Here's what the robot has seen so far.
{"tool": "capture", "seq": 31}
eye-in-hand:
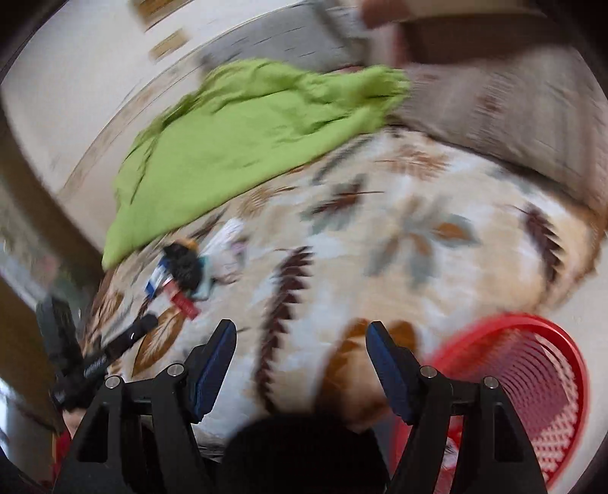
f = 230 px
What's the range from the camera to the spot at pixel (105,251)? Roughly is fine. Somewhere near 0.73 m.
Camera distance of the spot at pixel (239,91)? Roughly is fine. Around 0.63 m.
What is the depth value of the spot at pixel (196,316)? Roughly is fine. About 0.35 m.
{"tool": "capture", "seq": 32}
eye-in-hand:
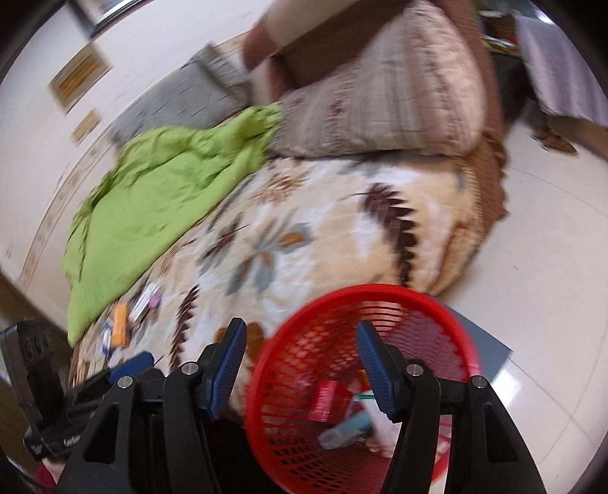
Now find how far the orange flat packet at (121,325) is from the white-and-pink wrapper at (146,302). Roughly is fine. Roughly 0.09 m.
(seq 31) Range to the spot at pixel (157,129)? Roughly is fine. The depth is 0.66 m.
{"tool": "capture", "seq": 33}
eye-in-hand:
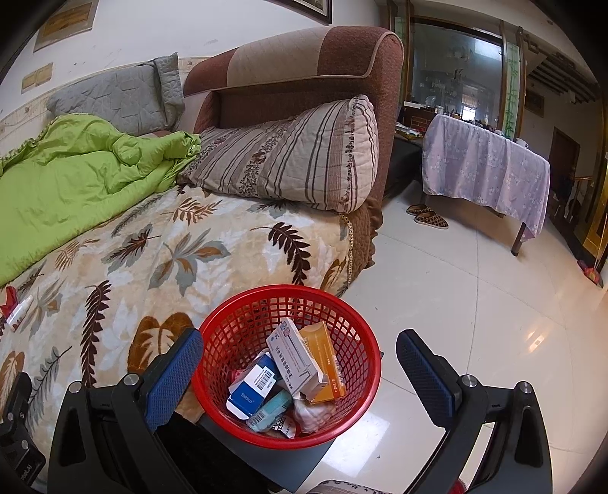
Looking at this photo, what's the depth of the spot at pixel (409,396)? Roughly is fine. Around 0.57 m.
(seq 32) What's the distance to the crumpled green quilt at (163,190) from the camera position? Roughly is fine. Maybe 0.71 m.
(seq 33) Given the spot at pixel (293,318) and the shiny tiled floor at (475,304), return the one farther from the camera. Probably the shiny tiled floor at (475,304).
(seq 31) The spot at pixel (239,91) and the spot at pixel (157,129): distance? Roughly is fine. Straight line: 0.34 m.
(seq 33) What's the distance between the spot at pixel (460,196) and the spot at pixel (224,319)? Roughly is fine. Somewhere around 1.72 m.
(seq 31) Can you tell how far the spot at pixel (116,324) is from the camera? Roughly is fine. 0.47 m.
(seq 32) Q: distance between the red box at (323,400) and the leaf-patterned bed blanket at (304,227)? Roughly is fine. It comes to 0.24 m.
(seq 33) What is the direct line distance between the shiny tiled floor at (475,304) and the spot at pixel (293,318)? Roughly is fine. Approximately 0.97 m.
